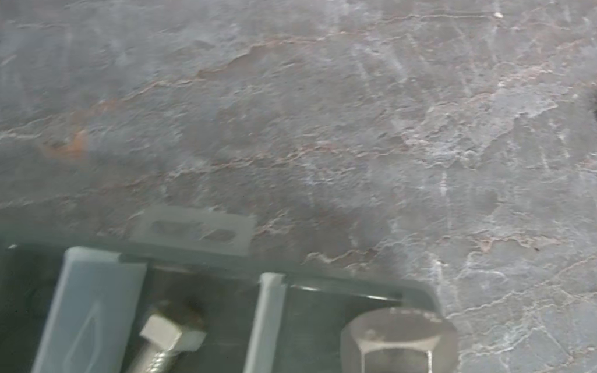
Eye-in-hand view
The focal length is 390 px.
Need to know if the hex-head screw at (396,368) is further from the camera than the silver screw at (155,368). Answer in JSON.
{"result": false}
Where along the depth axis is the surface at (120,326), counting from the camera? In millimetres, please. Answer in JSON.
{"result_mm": 192}
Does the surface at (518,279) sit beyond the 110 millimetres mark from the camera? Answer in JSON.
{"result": true}
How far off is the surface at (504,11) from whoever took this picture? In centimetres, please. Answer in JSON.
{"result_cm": 21.5}
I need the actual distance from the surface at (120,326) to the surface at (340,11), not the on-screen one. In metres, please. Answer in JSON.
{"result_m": 0.182}
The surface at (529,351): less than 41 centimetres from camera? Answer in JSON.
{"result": true}
